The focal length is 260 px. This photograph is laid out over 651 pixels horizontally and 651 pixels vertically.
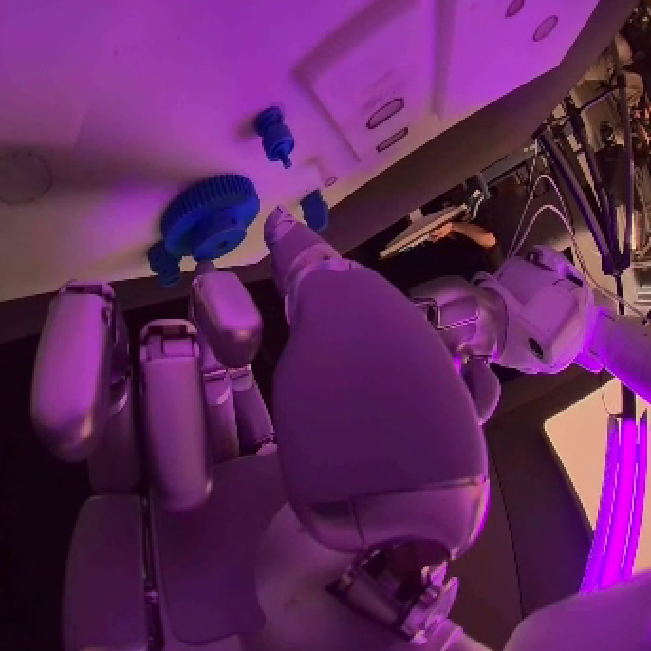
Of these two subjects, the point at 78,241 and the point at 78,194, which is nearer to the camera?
the point at 78,194

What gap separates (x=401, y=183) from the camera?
0.31 metres

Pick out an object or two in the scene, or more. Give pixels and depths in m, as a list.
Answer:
- gear [211, 211]: 0.119 m

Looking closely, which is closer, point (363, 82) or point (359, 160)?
point (363, 82)

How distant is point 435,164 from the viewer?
29.3 cm

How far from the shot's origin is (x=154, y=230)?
4.76 inches

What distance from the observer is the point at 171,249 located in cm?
12.7

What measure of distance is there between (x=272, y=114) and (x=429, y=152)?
21.9cm

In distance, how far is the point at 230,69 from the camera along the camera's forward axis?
6.3 centimetres

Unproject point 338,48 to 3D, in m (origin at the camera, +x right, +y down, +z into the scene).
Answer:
(0.009, -0.081, 0.073)

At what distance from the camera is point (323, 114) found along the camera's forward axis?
0.11 meters

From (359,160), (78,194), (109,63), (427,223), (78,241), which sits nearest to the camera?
(109,63)

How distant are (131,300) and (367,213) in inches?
13.19

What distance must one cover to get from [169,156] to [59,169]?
4.5 cm

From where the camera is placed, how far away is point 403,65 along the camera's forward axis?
0.299 feet

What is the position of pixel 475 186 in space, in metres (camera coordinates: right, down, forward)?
(0.808, -0.555, 1.156)

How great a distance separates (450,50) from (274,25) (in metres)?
0.09

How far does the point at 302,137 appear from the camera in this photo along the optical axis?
0.12 meters
